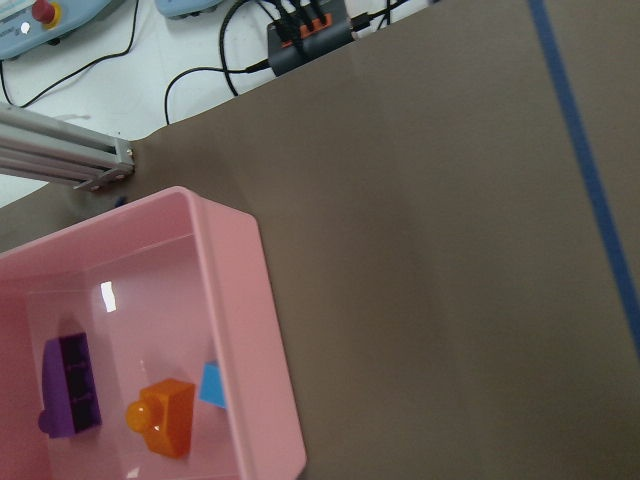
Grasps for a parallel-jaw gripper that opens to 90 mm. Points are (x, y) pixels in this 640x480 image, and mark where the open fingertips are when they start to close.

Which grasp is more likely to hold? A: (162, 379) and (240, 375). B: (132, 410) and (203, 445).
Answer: B

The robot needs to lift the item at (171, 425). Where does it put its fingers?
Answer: [[153, 374], [176, 465]]

